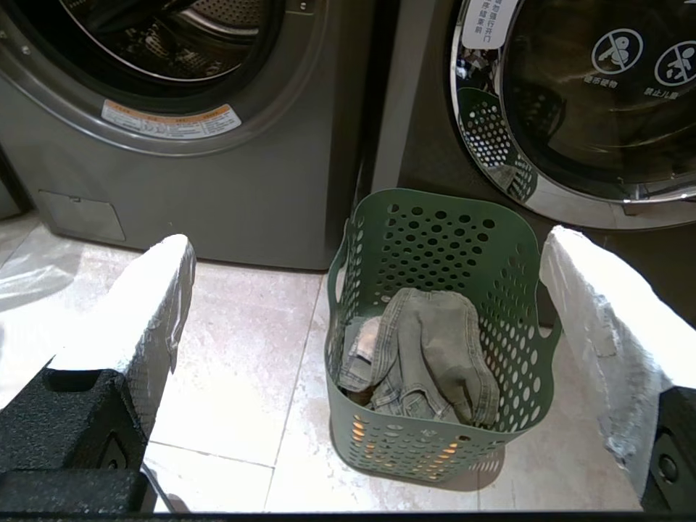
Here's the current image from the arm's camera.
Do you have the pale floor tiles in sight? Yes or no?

Yes

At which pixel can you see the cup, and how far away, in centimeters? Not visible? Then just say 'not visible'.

not visible

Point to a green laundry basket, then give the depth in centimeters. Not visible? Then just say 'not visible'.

x=446, y=239, 84 cm

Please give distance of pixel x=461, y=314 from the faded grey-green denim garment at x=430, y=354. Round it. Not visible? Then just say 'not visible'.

10 cm

